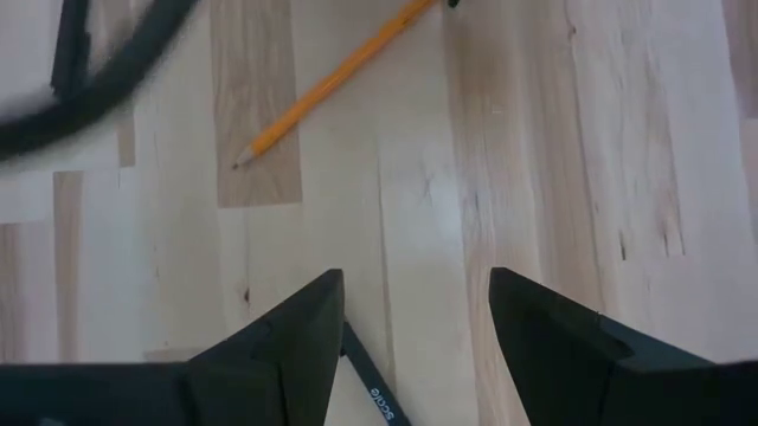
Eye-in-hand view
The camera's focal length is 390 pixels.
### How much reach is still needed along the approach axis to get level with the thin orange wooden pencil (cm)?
The forward distance from the fingertips along the gripper's pointing direction to the thin orange wooden pencil is 13.5 centimeters.

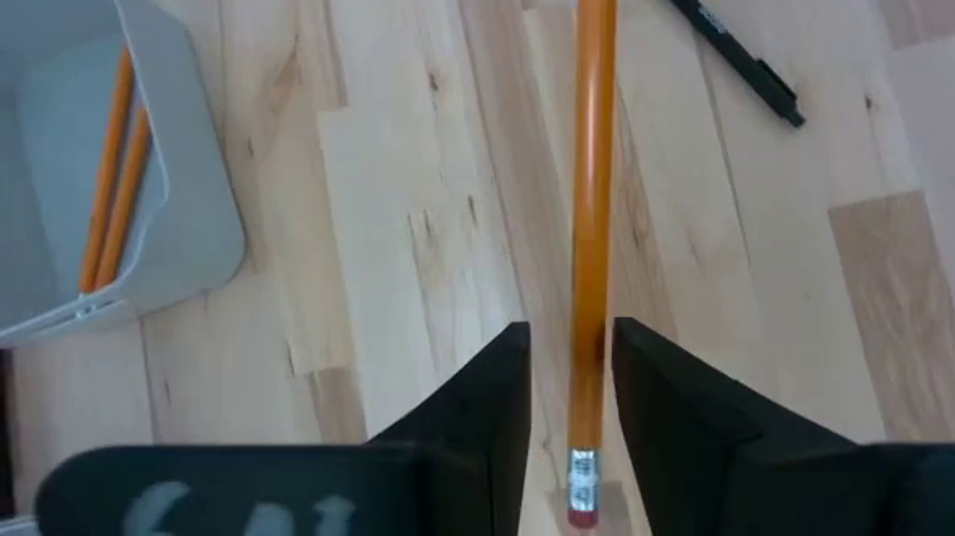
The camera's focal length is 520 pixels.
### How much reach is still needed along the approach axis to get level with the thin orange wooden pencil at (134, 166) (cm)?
The forward distance from the fingertips along the gripper's pointing direction to the thin orange wooden pencil at (134, 166) is 21.4 centimeters.

